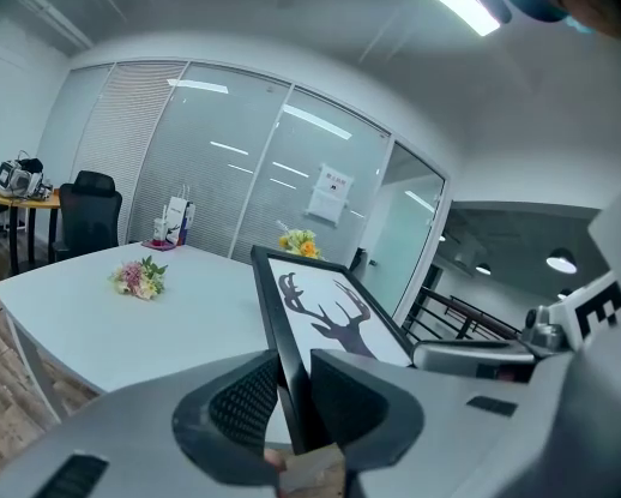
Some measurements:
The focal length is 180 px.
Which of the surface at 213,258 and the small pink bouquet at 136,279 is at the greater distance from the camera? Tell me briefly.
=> the surface at 213,258
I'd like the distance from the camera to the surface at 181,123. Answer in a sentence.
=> It's roughly 49 inches from the lens.
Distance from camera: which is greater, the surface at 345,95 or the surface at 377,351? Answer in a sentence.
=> My answer is the surface at 345,95.
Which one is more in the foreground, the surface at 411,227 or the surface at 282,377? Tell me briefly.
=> Closer: the surface at 282,377
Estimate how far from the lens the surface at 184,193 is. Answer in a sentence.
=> The camera is 54 inches from the surface at 184,193.
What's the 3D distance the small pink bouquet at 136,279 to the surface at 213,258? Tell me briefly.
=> ~25 inches
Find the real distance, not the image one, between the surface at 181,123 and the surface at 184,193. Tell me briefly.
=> Around 27 inches, point to point.
